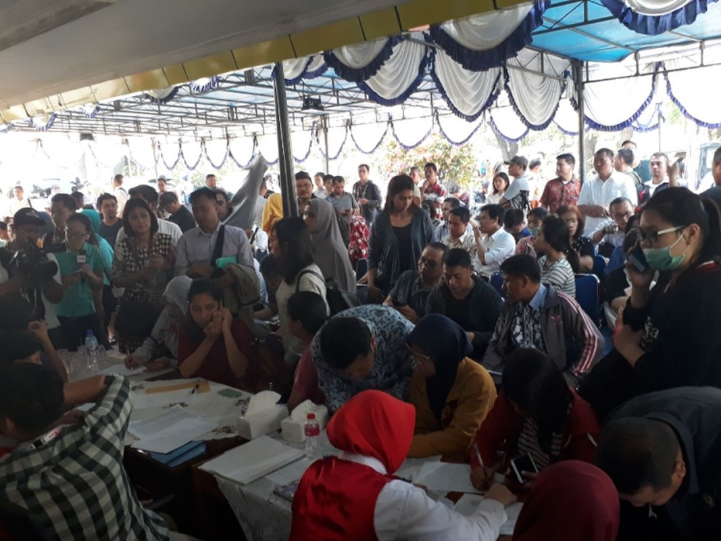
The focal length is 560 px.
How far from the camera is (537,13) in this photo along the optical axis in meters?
4.07

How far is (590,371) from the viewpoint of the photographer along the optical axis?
236 cm

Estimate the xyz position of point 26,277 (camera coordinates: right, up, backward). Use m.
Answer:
(-2.58, -0.05, -4.33)

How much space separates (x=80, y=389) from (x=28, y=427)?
38cm

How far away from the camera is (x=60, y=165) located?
20.8m

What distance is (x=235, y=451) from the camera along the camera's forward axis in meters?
2.34

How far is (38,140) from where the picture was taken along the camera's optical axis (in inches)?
751

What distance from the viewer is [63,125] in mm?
18202

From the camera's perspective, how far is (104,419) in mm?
1879

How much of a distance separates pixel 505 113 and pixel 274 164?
37.0 feet

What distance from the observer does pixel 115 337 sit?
4.60 meters

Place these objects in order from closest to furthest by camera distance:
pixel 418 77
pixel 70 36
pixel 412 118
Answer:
pixel 70 36 < pixel 418 77 < pixel 412 118

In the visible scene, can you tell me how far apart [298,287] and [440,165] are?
13.0 metres

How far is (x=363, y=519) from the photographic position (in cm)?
152

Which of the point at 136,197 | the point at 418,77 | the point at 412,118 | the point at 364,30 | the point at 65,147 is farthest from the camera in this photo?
the point at 65,147

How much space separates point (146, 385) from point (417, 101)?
13.9 m

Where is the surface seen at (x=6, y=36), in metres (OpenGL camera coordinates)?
(-2.00, 1.32, -3.18)

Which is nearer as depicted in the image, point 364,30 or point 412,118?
point 364,30

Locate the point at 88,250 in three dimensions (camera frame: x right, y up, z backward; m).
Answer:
(-2.27, 0.17, -4.69)

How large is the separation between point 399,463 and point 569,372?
173 cm

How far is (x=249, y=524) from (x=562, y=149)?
68.8 ft

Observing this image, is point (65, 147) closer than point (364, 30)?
No

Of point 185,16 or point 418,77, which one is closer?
point 185,16
